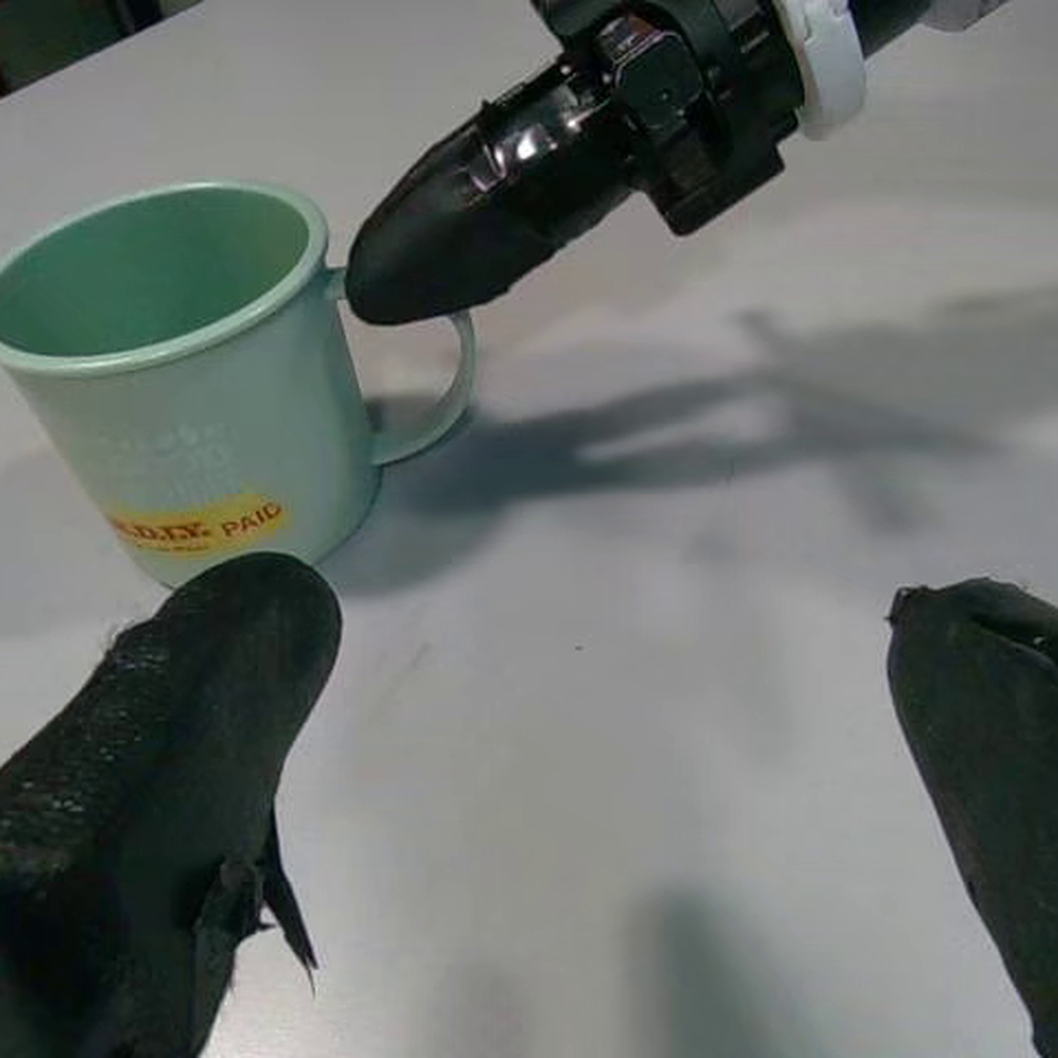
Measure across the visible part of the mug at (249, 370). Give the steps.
Physical span ≈ 10.8 cm
Edge pixels: (126, 198), (359, 522)
Span in the image = √((359 − 126)² + (522 − 198)²) = 399 px
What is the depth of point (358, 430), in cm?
25.2
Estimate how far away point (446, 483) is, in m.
0.269
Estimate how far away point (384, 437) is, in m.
0.274
